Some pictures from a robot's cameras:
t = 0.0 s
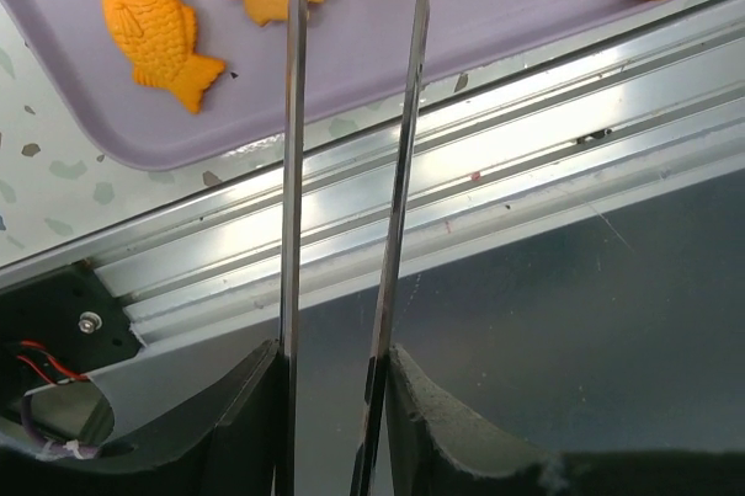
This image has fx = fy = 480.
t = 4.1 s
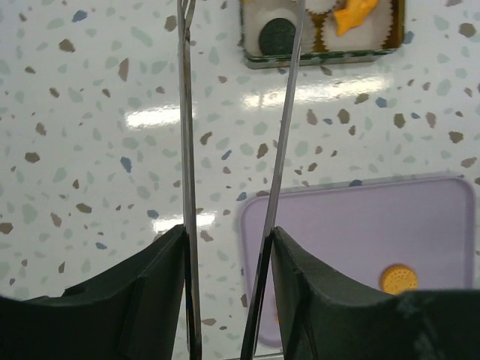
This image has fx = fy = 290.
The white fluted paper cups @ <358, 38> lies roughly 0.309 m from the fingertips.
